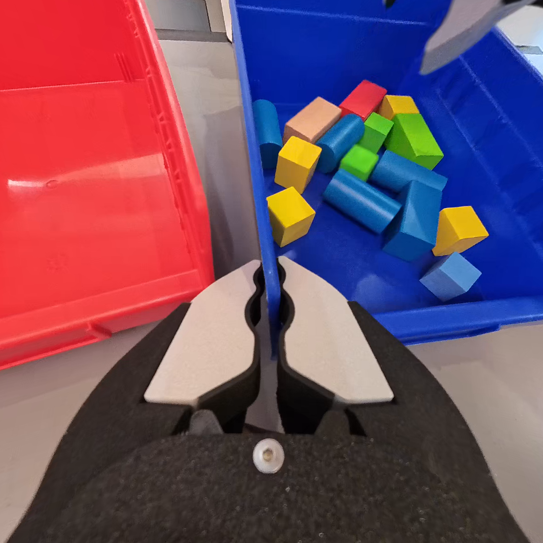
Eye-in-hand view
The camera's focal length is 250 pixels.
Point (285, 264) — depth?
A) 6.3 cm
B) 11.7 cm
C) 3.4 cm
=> B)
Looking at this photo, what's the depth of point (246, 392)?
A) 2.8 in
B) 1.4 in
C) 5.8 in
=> A)
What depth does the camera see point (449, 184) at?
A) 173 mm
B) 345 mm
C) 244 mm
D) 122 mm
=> C)
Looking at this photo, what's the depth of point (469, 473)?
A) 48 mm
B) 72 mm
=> A)
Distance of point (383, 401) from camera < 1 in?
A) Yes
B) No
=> B)
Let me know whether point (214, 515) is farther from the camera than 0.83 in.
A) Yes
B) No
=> A)
